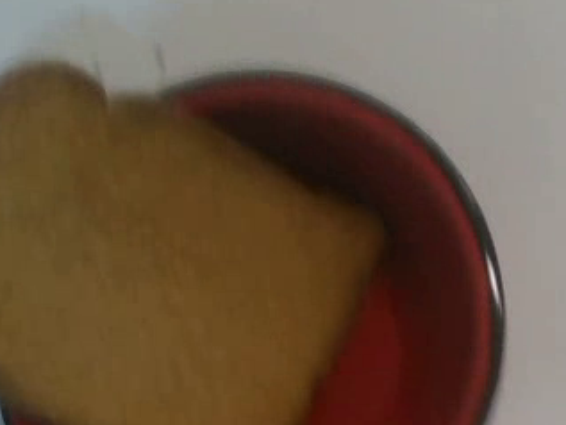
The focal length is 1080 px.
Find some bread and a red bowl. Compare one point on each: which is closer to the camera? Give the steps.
Bread: at (140, 281), depth ~ 30.9 cm
Red bowl: at (406, 391), depth ~ 34.5 cm
Compare the depths: 30.9 < 34.5
Closer: bread
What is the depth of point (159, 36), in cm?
38.9
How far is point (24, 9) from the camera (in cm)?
39.6
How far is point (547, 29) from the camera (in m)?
0.374
